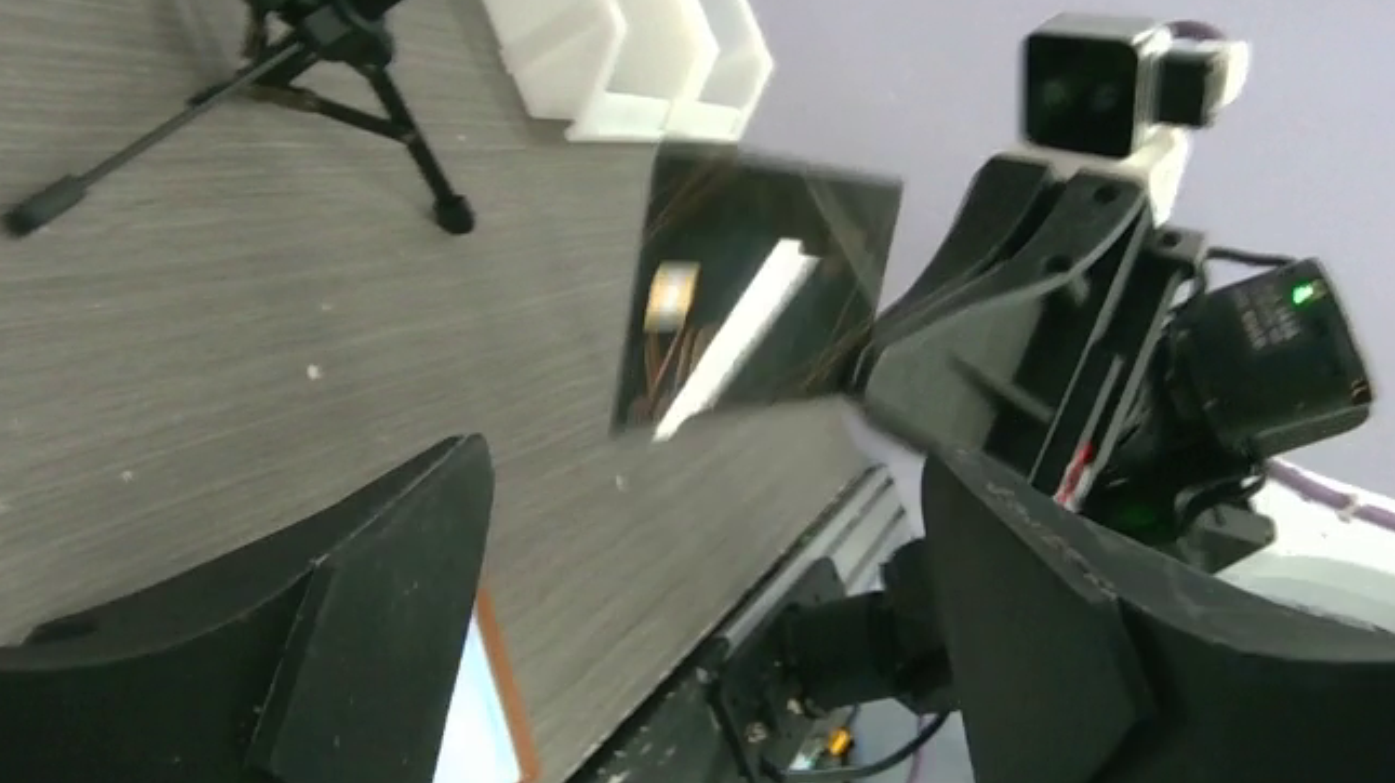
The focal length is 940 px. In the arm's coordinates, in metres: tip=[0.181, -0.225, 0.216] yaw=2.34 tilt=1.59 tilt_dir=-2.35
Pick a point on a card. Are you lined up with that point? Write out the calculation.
Card: pixel (755, 286)
Going straight down, the gripper lands at: (21, 718)
Gap right in the picture ≈ 0.020 m
Gap up in the picture ≈ 0.057 m
Picture right, in the arm's axes = (cos(yaw), sin(yaw)) = (cos(2.34), sin(2.34)) = (-0.696, 0.718)
Picture up, in the arm's axes = (-sin(yaw), cos(yaw)) = (-0.718, -0.696)
Move = gap right × picture right + gap up × picture up = 0.020 × (-0.696, 0.718) + 0.057 × (-0.718, -0.696) = (-0.055, -0.025) m
Target = tip + move = (0.181, -0.225) + (-0.055, -0.025) = (0.126, -0.250) m
Length of the move = √((-0.055)² + (-0.025)²) = 0.060 m
Lined up (within 0.02 m)? 0.060 ≥ 0.02, so no
